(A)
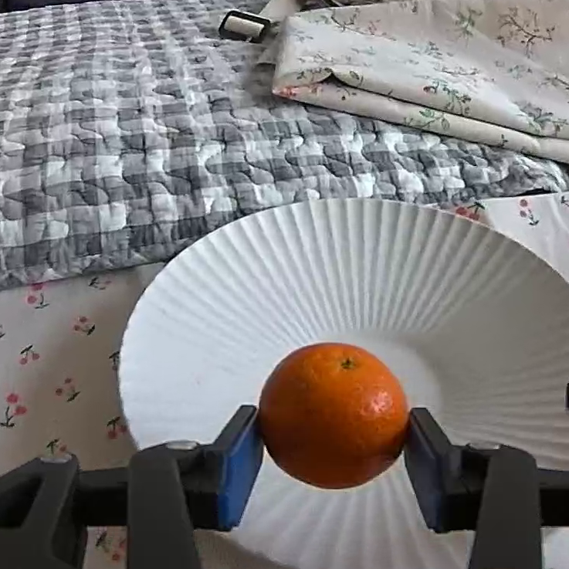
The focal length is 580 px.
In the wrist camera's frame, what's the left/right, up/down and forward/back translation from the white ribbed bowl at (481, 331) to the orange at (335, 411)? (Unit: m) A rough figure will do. Left: 0.07m; down: 0.01m; back: 0.15m
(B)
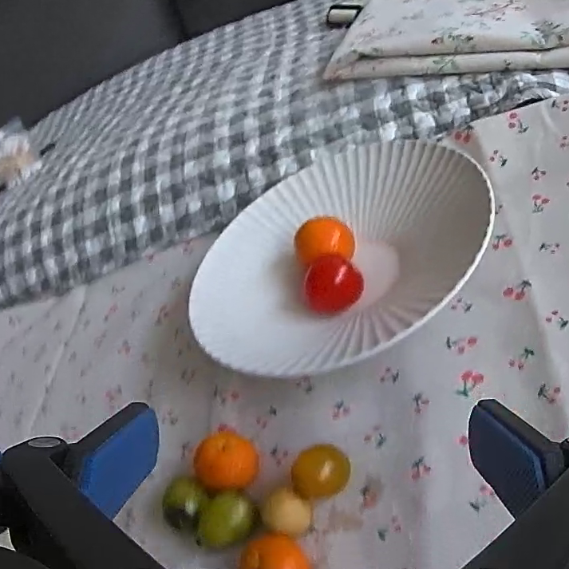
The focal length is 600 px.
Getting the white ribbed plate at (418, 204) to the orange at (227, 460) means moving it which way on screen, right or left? Left
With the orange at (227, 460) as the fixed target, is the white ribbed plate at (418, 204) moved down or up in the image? Down
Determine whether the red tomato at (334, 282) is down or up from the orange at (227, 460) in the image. Up
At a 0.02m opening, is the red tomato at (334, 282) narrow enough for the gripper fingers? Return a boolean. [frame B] False
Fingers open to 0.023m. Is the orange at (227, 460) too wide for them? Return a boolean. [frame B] True
